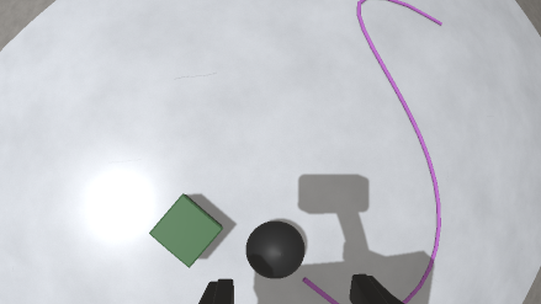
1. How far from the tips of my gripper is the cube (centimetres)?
8.2 cm.
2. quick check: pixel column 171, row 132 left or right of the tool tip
Left.
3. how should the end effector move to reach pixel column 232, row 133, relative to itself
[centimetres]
Left by 3.2 cm, up by 6.4 cm and forward by 11.1 cm.
